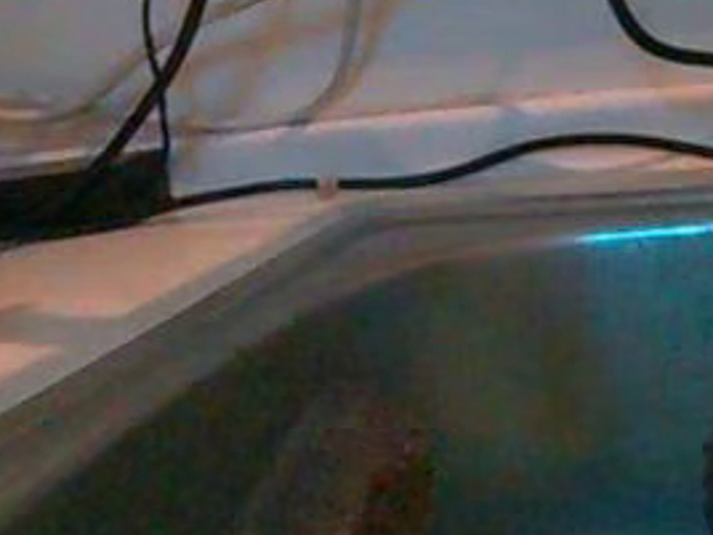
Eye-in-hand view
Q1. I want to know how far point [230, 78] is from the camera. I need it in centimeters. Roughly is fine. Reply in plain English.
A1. The z-distance from the camera to point [230, 78] is 61 centimeters.

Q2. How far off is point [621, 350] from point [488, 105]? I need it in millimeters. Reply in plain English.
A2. The vector from point [488, 105] to point [621, 350] has a length of 167 millimeters.

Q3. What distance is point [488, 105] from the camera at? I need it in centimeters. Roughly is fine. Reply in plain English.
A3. From where the picture was taken, point [488, 105] is about 56 centimeters away.

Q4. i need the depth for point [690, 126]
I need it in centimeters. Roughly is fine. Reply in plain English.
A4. The depth of point [690, 126] is 50 centimeters.

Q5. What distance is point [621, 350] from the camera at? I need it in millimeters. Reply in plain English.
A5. The z-distance from the camera to point [621, 350] is 450 millimeters.

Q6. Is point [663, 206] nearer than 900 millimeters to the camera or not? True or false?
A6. true

